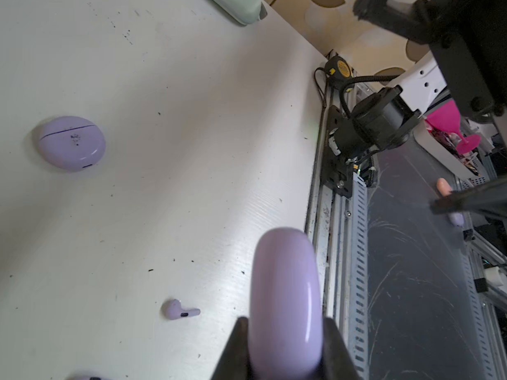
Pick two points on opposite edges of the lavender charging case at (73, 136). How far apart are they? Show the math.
True span ≈ 4.8 cm
Edges: (63, 168), (80, 117)
Span in the image = √((80 - 63)² + (168 - 117)²) = 54 px
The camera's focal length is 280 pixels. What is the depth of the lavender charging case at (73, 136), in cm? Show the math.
Depth = focal length · true span / span in the image = 280 · 4.8 / 54 = 24.9 cm
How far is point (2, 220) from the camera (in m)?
0.22
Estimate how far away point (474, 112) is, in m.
0.16
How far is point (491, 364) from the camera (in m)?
0.56
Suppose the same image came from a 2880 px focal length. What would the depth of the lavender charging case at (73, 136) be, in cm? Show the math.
Depth = focal length · true span / span in the image = 2880 · 4.8 / 54 = 256.0 cm
